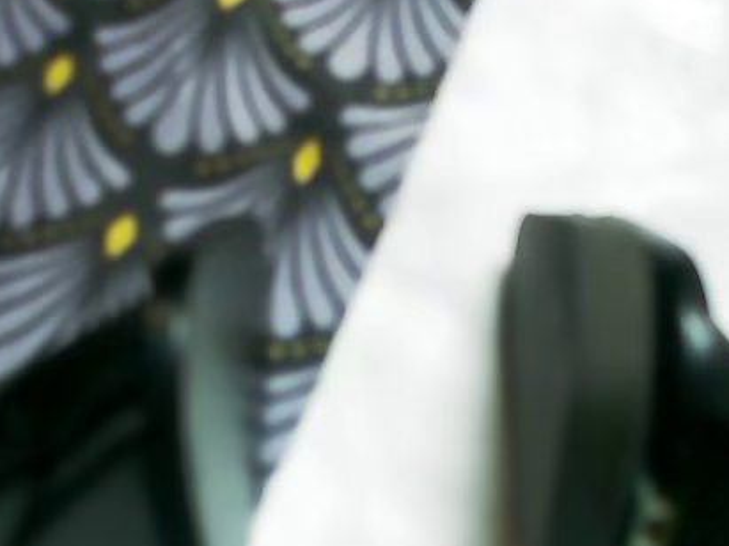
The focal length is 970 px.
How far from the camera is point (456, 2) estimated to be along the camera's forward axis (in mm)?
142

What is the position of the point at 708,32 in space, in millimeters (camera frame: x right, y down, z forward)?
(48, -33, 135)

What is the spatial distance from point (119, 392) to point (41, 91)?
0.076m

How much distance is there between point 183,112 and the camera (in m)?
0.141

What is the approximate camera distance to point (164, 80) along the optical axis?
143 millimetres

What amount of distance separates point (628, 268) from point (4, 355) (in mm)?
84

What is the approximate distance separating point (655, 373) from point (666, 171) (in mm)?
51

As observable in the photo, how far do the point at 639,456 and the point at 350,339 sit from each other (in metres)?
0.049

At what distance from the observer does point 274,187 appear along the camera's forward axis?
0.444 feet

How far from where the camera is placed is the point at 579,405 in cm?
8.7

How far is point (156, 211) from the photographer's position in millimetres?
136

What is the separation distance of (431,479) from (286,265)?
0.116 ft

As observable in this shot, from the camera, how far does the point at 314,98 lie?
14.0 centimetres

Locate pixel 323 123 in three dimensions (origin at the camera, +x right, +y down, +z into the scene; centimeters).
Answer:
(-0.6, -2.1, 13.8)

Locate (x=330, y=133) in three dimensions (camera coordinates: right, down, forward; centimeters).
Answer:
(-0.5, -1.9, 13.7)

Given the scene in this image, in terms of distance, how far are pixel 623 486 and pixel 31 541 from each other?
5.1cm

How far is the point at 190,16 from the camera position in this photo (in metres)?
0.147

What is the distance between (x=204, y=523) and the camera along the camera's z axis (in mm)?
90
